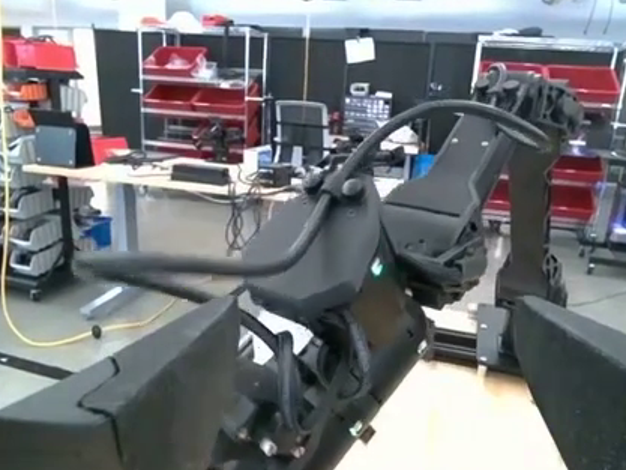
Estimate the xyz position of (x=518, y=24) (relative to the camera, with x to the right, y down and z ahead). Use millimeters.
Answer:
(1882, -1919, 4338)

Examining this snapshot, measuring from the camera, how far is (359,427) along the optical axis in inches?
10.08

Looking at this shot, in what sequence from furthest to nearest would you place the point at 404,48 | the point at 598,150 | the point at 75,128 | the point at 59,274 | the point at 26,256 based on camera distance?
the point at 404,48 → the point at 598,150 → the point at 59,274 → the point at 26,256 → the point at 75,128

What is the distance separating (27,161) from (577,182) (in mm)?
3497

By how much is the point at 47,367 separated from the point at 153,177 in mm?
933

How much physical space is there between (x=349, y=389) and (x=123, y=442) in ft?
0.645

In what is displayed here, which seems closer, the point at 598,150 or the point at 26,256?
the point at 26,256

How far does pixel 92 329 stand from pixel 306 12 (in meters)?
3.521

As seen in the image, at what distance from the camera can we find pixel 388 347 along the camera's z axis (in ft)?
0.843

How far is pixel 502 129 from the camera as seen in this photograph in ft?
1.169

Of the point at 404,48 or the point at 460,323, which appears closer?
the point at 460,323

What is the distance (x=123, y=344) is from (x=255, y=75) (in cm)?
299.5

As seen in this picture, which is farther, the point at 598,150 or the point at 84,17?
the point at 84,17

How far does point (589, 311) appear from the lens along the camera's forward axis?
2.825 m

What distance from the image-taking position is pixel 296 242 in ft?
0.703

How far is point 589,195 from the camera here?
11.510ft

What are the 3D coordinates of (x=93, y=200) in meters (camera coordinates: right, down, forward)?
(-1.459, -0.229, 3.309)

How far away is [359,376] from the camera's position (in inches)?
9.50

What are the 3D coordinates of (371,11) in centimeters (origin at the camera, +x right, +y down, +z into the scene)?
(55.2, -209.0, 451.7)

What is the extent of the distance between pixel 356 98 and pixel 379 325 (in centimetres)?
404.5

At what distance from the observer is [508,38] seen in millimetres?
3955

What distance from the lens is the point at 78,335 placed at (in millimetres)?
2406

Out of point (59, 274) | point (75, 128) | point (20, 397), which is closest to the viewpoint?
point (20, 397)
